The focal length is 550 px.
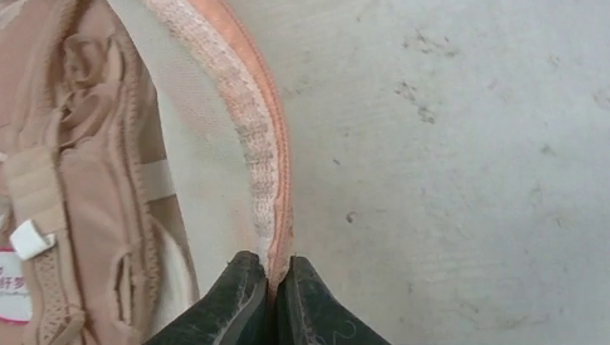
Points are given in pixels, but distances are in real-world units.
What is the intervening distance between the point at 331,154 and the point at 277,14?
0.10 metres

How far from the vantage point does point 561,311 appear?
0.23m

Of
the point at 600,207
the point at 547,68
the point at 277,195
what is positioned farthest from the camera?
the point at 547,68

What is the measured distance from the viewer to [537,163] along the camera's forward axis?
0.26 m

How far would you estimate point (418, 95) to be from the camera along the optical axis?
28.6 cm

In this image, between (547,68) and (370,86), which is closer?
(547,68)

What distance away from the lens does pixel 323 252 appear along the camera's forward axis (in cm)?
27.3

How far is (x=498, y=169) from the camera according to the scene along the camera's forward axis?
0.856 ft

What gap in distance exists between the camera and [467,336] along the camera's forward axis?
24.0 cm

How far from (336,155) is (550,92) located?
10.7 centimetres

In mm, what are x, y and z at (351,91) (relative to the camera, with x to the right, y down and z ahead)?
(25, -43, 298)

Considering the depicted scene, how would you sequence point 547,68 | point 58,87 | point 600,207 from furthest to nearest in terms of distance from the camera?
1. point 58,87
2. point 547,68
3. point 600,207

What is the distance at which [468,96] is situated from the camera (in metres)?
0.28

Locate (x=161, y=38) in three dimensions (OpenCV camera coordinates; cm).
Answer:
(-3.8, -3.6, 14.6)

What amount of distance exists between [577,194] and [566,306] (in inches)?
1.97

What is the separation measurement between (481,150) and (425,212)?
4.0 centimetres

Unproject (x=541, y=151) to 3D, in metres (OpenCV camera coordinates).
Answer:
(0.109, -0.009, 0.258)

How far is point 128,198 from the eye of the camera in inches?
10.58

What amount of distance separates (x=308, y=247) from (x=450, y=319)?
0.250ft

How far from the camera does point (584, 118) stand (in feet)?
0.84

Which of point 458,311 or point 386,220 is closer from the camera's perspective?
point 458,311

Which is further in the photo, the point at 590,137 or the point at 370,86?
the point at 370,86

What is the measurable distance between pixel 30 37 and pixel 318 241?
0.20 meters
